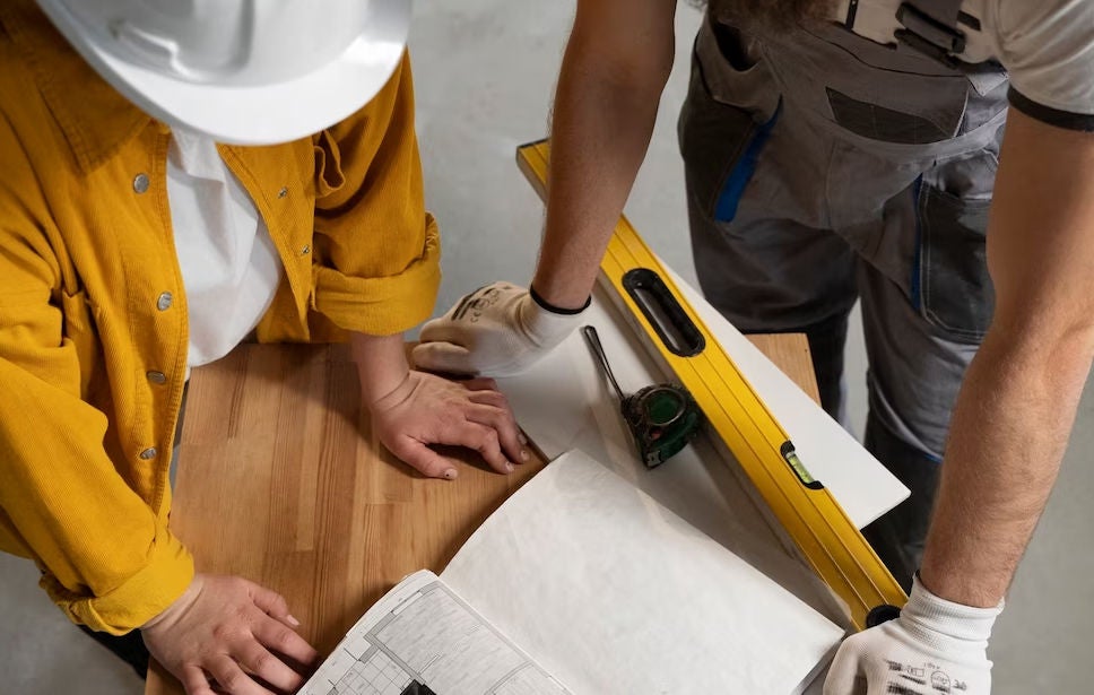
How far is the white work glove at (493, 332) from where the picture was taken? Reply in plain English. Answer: The depth is 6 ft.
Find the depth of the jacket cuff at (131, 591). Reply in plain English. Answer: Estimated at 5 ft.
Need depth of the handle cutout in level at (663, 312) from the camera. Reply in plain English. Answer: Its depth is about 6 ft.
